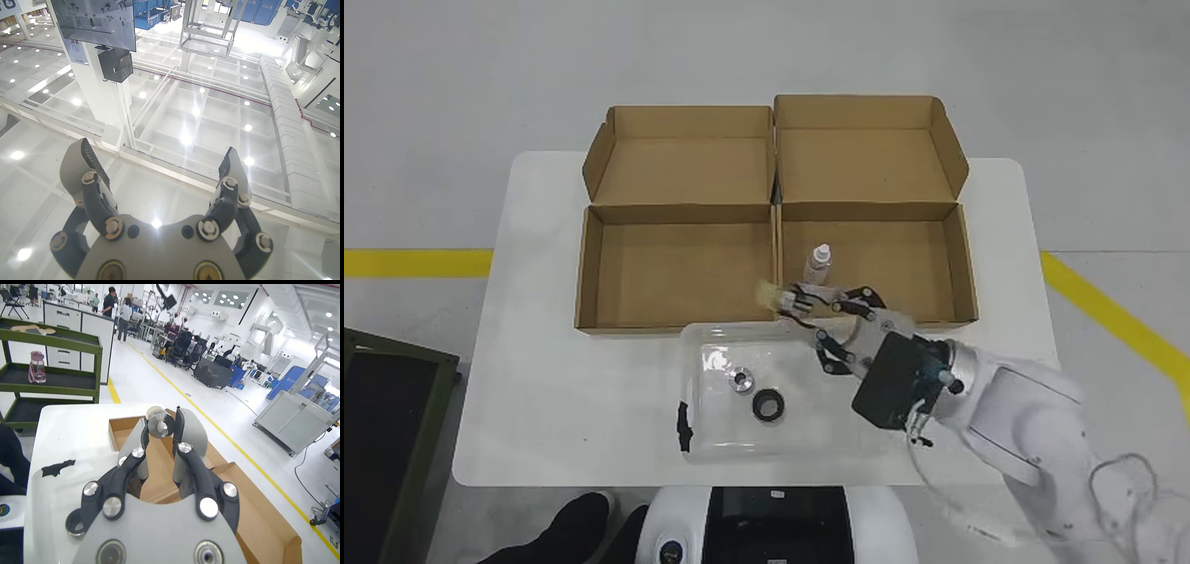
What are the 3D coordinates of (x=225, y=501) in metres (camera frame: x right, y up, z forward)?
(0.029, -0.040, 0.067)

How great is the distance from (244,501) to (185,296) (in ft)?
24.77

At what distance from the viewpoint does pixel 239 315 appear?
14.344ft

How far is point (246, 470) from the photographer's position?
59.08 inches

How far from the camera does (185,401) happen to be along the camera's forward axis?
7.721ft

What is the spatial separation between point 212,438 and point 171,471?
139.4cm

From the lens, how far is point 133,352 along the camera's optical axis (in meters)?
3.68

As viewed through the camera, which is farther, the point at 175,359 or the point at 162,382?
the point at 175,359

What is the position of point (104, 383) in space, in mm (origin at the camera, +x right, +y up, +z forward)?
(-1021, 609, 1908)

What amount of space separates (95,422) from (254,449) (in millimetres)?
2119

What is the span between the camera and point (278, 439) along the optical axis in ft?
8.07

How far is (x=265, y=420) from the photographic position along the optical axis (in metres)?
2.36

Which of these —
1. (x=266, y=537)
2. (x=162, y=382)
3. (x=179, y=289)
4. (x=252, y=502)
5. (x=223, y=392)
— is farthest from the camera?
(x=179, y=289)

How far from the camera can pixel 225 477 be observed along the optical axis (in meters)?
0.52

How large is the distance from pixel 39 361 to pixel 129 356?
2.83 metres

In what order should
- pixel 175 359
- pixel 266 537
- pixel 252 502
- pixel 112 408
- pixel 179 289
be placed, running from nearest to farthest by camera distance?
pixel 266 537 → pixel 252 502 → pixel 112 408 → pixel 175 359 → pixel 179 289

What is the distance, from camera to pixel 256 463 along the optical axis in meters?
1.68

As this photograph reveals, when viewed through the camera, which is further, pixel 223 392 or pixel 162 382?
pixel 223 392

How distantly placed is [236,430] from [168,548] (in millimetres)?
2353

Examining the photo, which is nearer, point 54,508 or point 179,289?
point 54,508

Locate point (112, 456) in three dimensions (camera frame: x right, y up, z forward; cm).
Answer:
(-16.4, -9.3, 35.9)

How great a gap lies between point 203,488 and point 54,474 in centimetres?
37.1

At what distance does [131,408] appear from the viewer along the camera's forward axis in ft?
2.24
